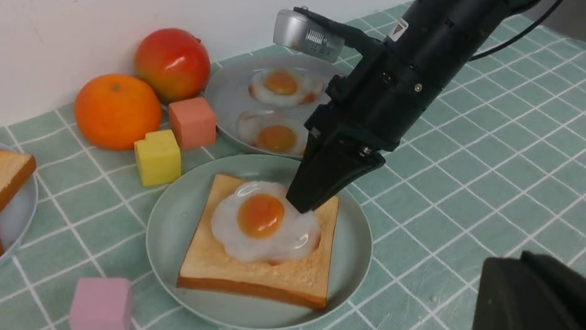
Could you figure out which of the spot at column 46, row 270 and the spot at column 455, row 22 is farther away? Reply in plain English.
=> It would be the spot at column 46, row 270.
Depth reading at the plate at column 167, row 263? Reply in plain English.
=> Roughly 44.5 cm from the viewpoint.
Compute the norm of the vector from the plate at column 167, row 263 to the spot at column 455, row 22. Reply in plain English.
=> Close to 27.8 cm.
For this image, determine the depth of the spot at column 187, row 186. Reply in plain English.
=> I'd estimate 49.8 cm.
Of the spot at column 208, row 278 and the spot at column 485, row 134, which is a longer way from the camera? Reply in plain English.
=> The spot at column 485, row 134 lies farther out.
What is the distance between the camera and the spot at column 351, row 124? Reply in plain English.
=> 39.1 cm from the camera.
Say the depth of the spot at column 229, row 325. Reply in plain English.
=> It's roughly 39.8 cm from the lens.
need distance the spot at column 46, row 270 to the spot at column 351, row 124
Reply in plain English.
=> Around 25.7 cm, point to point.
